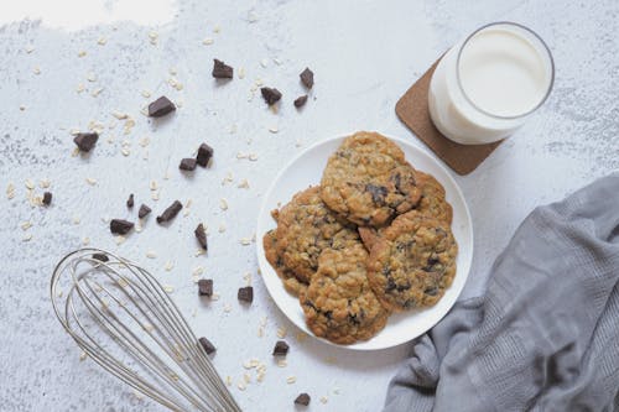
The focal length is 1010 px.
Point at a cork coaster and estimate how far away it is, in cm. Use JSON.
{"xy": [432, 135], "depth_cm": 96.1}
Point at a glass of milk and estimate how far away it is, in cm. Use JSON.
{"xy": [490, 83], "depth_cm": 88.7}
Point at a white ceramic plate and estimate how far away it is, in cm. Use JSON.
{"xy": [400, 321], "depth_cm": 94.2}
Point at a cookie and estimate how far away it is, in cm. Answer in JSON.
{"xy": [369, 181], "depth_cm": 91.5}
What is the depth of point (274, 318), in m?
0.97
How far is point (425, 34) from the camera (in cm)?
97.9
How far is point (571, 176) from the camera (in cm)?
97.4
